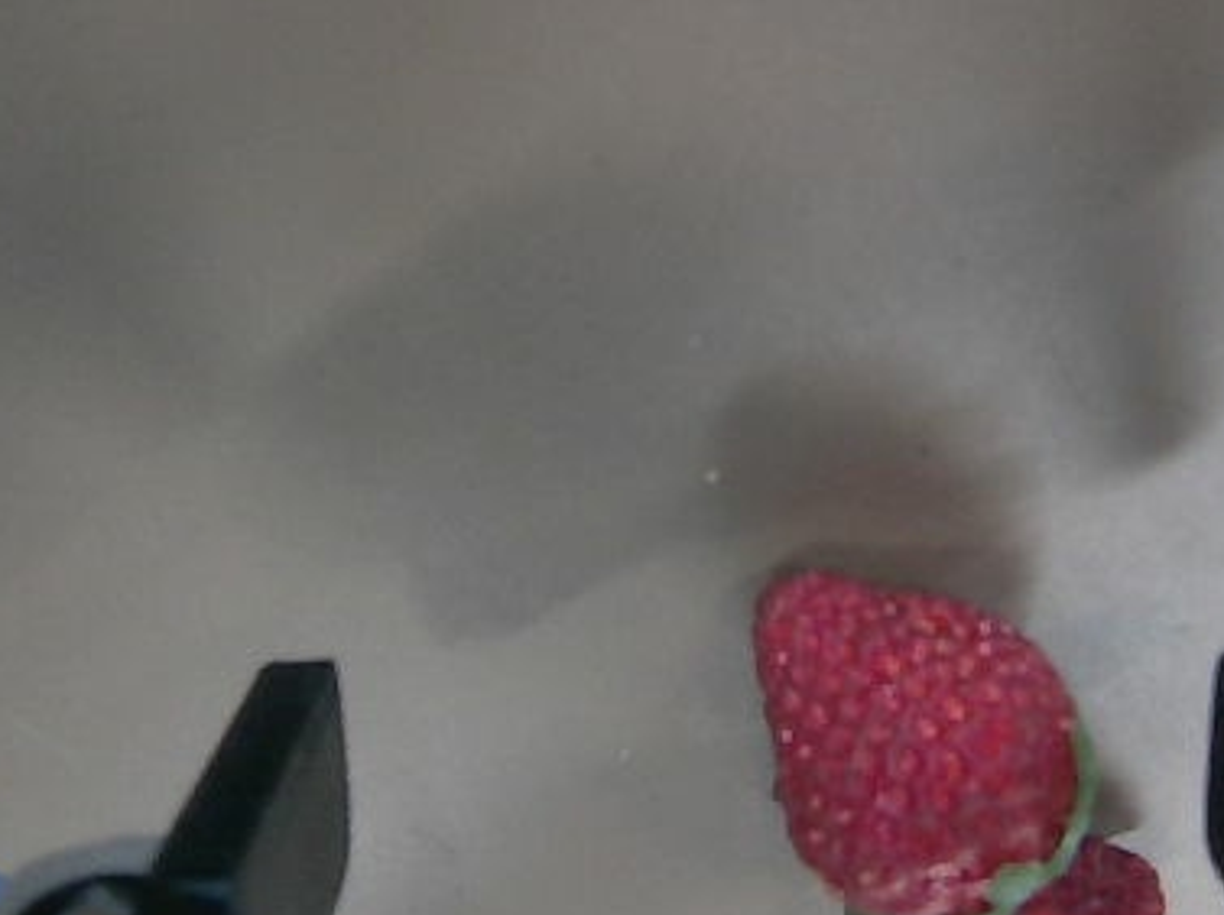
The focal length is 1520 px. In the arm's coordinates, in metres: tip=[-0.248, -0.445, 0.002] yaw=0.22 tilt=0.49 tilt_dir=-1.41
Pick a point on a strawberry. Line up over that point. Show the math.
Strawberry: pixel (930, 754)
Where the gripper would land: (771, 696)
Offset right in the picture ≈ 0.015 m
Offset up in the picture ≈ 0.010 m, after correcting for the viewing angle (in raw pixels, the point is below the landing spot)
Picture right, in the arm's axes = (cos(yaw), sin(yaw)) = (cos(0.22), sin(0.22)) = (0.976, 0.218)
Picture up, in the arm's axes = (-sin(yaw), cos(yaw)) = (-0.218, 0.976)
Move = offset right * picture right + offset up * picture up = 0.015 * (0.976, 0.218) + 0.010 * (-0.218, 0.976) = (0.012, 0.013) m
Target = tip + move = (-0.248, -0.445) + (0.012, 0.013) = (-0.236, -0.432) m
Length of the move = sqrt(0.012^2 + 0.013^2) = 0.018 m
Lined up to begin with (within 0.02 m)? 0.018 < 0.02, so yes
